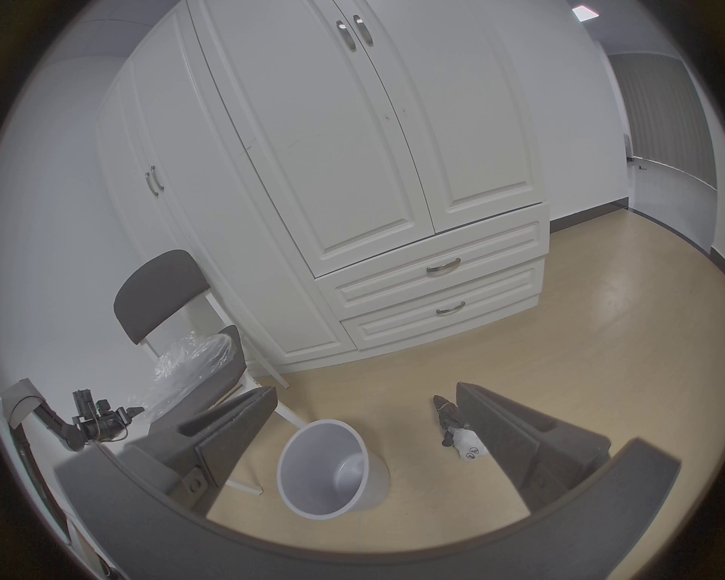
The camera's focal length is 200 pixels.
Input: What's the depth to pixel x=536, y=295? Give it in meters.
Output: ~0.634 m.
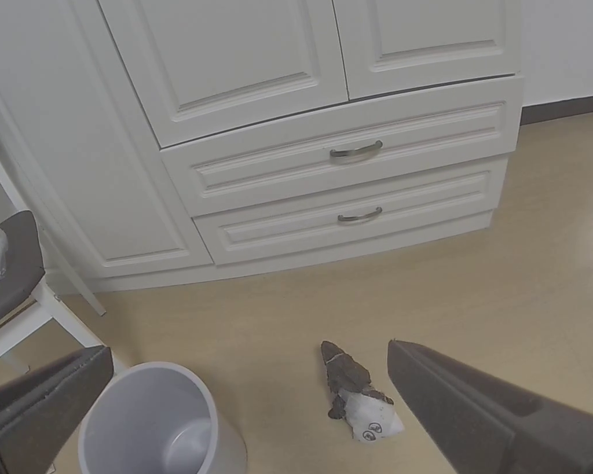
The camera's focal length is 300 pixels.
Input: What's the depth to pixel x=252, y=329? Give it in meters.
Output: ~0.742 m.
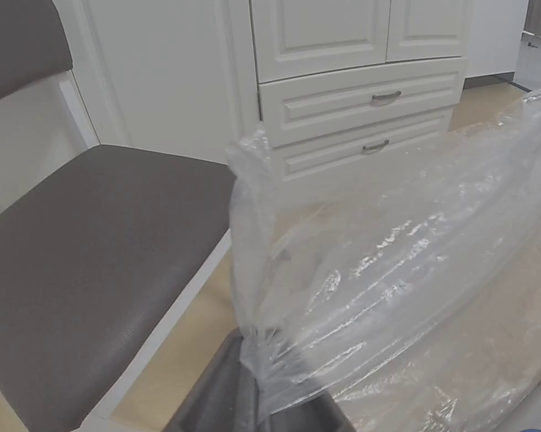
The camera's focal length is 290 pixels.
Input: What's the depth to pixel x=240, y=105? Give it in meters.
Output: ~0.662 m.
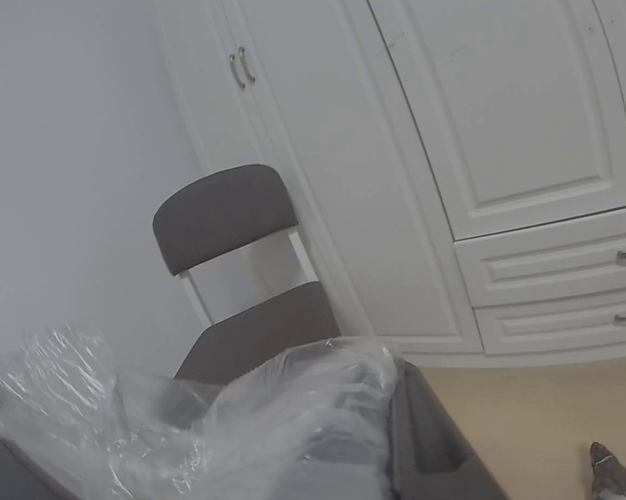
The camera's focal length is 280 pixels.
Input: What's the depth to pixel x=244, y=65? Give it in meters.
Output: ~0.687 m.
